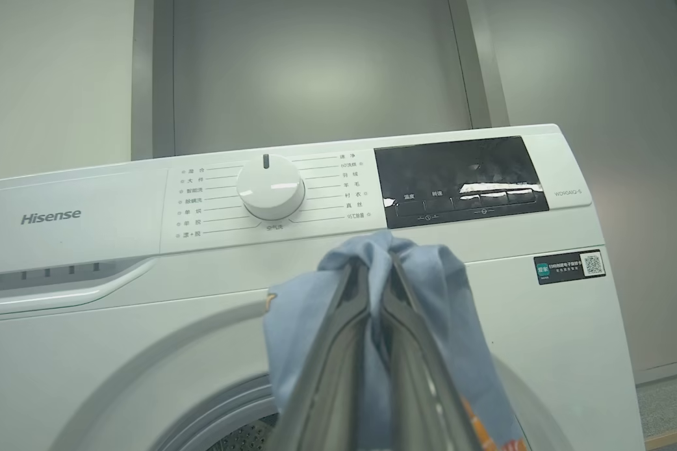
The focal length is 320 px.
Quick one: depth of the control panel?
30.6 centimetres

What is the longest dimension of the control panel?
15.8 centimetres

